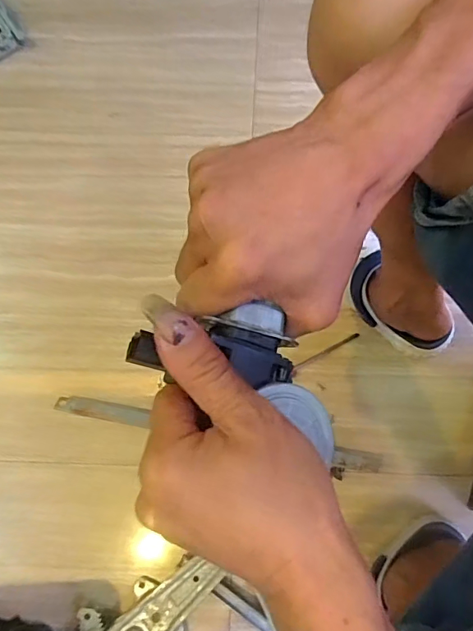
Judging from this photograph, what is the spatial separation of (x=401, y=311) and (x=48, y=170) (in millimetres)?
617

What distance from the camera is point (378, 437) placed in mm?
639

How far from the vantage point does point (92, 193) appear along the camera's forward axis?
80.9 cm

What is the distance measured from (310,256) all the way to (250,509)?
116 mm

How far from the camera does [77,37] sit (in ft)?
2.913

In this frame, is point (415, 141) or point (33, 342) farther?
point (33, 342)

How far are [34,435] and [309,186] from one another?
0.628 m

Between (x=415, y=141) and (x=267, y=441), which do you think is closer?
(x=267, y=441)

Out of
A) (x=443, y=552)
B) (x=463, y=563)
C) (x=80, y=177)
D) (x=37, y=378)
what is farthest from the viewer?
(x=80, y=177)

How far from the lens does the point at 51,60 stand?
2.885ft

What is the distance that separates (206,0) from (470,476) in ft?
2.945

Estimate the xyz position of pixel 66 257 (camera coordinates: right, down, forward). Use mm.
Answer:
(-261, -83, 777)

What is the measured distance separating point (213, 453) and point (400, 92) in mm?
185

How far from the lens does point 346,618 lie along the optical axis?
167 mm

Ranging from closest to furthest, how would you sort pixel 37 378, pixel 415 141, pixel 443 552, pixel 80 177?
pixel 415 141, pixel 443 552, pixel 37 378, pixel 80 177

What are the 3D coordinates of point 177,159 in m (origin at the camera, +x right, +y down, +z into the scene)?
(-0.089, -0.244, 0.797)

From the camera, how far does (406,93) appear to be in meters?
0.220

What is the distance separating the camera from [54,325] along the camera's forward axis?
2.471 feet

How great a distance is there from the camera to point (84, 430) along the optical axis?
2.253 ft

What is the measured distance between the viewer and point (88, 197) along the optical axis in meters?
0.809

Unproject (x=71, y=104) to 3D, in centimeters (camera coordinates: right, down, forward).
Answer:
(-27.0, -34.6, 86.0)

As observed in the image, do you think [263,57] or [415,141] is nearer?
[415,141]

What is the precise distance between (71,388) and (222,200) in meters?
0.578
